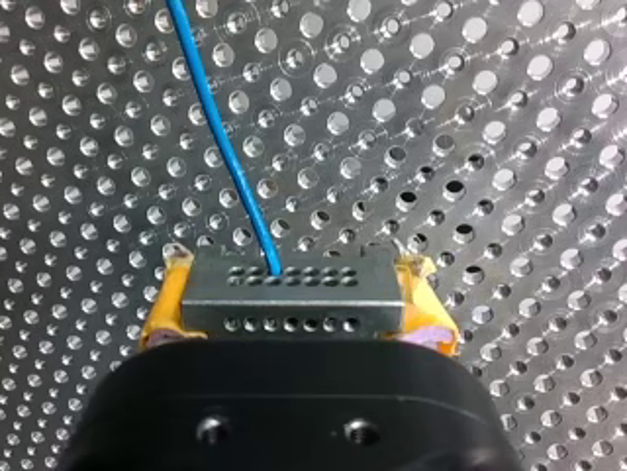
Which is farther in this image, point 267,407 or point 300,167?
point 300,167

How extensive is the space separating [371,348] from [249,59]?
19.0 cm

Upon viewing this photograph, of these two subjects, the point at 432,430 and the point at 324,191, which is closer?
the point at 432,430

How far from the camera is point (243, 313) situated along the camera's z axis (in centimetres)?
11.0

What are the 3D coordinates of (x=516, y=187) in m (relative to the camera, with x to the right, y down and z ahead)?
(0.083, -0.020, 0.246)

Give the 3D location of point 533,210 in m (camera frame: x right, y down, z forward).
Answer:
(0.091, -0.010, 0.248)

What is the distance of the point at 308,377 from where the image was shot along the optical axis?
3.21 inches

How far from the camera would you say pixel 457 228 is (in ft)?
0.86

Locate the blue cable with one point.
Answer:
[222,134]

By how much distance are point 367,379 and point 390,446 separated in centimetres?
1.2

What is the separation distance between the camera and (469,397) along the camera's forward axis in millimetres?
81

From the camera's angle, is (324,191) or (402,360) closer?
(402,360)

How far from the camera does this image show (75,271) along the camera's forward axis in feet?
1.03

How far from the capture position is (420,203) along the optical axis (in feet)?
0.84

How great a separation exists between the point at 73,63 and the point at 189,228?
9.1 cm

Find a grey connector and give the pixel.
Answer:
[289,293]

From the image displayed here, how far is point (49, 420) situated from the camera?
1.165 feet

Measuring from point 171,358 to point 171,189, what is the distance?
0.681 ft

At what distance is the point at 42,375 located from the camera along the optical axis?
343 millimetres
